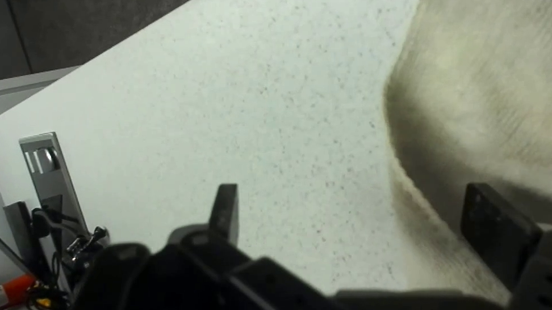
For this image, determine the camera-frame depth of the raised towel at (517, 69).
Maybe 152 mm.
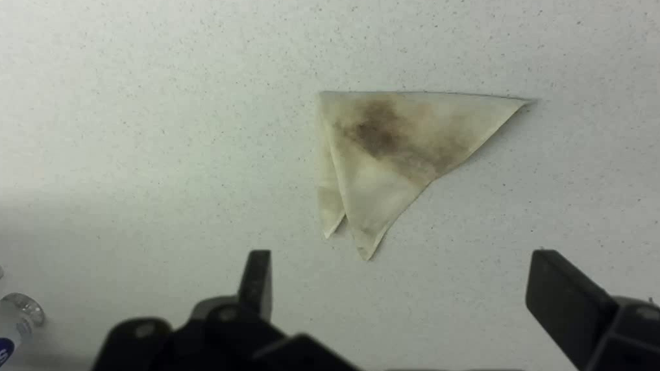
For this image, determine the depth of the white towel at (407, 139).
Maybe 493 mm.
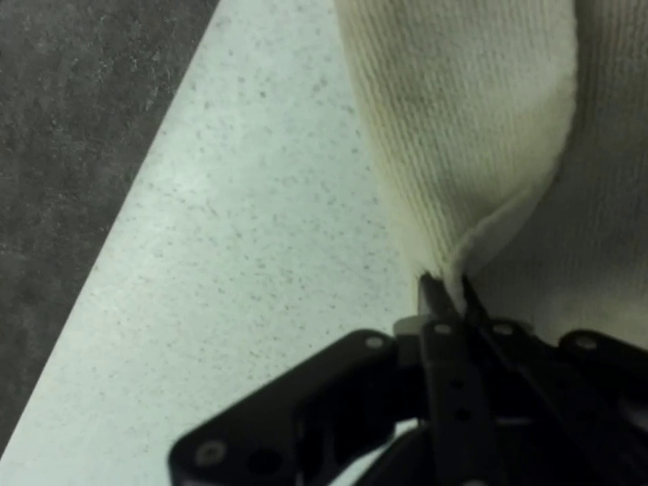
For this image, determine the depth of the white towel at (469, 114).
Maybe 144 mm.
